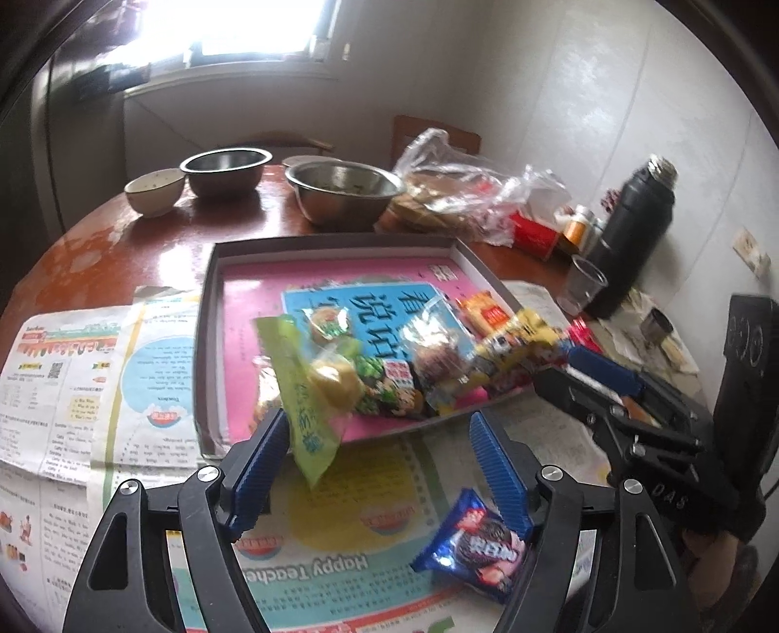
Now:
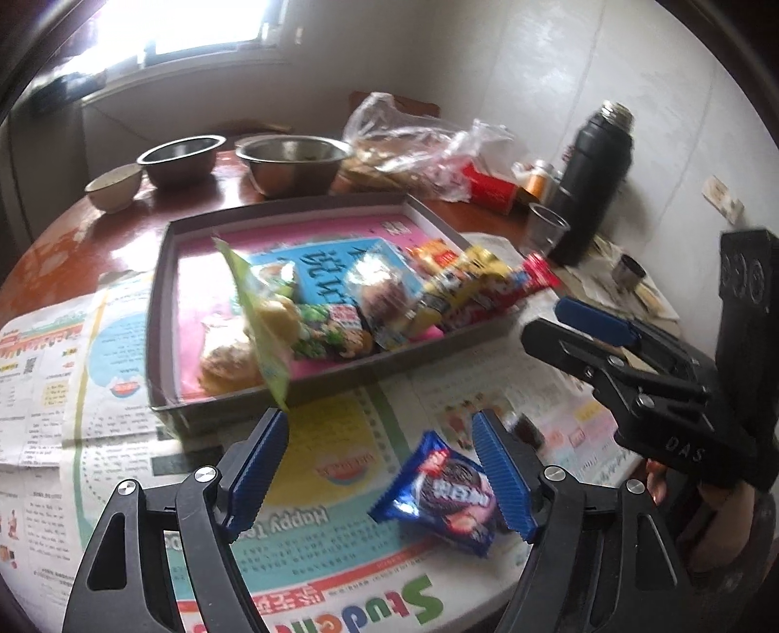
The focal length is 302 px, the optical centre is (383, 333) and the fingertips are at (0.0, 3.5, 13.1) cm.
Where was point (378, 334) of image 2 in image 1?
[429, 393]
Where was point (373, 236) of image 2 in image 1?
[422, 281]
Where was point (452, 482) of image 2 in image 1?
[486, 539]
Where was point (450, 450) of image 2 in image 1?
[487, 509]
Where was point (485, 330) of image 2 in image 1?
[526, 393]
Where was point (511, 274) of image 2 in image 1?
[558, 342]
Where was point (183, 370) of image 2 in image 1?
[229, 409]
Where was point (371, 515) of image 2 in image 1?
[412, 566]
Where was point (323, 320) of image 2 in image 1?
[378, 376]
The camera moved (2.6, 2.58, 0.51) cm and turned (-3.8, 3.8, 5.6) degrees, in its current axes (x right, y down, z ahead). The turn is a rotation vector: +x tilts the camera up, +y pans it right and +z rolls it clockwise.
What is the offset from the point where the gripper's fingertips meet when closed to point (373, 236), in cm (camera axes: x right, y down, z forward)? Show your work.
Match in image 1: (422, 281)
Lens distortion: small
Corrected for the turn = (422, 281) rotated by (3.8, -3.8, -5.6) degrees = (396, 258)
Parallax in x = 396 - 373 = 23 px
Pixels from centre = 396 - 383 = 13 px
Depth = (focal length * move right - pixels from centre * move ahead) / parallax = (302 * 2.6 - 13 * 0.51) / 23 = (785.2 - 6.63) / 23 = 778.57 / 23 = 33.9 cm
Right of the camera ≈ -1.1 cm
Down from the camera ≈ -11.3 cm
Offset = (right, down, depth) - fingertips = (-1.1, -11.3, 33.9) - (0.0, 3.5, 13.1) = (-1.1, -14.8, 20.8) cm
Would the fingertips close on that exact spot? no
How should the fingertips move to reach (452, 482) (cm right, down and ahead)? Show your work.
Match in image 1: (486, 539)
Lens distortion: too large to triangulate
Estimated depth ≈ 15.1 cm
Right of the camera ≈ 3.9 cm
Down from the camera ≈ 8.3 cm
Offset = (right, down, depth) - fingertips = (3.9, 8.3, 15.1) - (0.0, 3.5, 13.1) = (3.9, 4.8, 2.0) cm
Would the fingertips close on that exact spot? no
